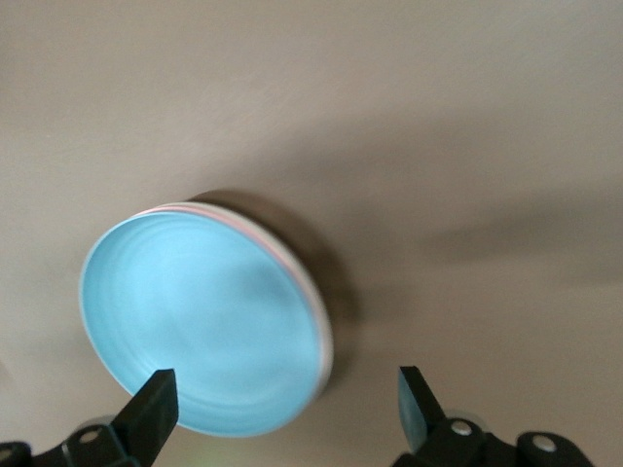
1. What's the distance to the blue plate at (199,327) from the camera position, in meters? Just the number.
0.308
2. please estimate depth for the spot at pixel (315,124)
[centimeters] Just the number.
23.7
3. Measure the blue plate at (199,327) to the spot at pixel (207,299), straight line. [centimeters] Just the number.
3.1
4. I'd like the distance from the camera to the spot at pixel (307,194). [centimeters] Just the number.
25.7
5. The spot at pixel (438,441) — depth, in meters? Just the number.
0.098
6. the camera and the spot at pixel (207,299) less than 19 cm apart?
no
